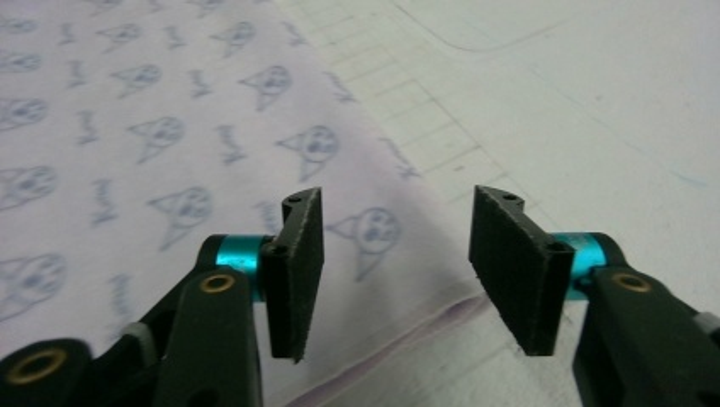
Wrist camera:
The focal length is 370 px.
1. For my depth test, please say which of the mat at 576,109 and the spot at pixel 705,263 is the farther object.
The mat at 576,109.
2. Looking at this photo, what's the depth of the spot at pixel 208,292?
~2.6 inches.
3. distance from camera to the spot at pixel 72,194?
~7.1 inches.
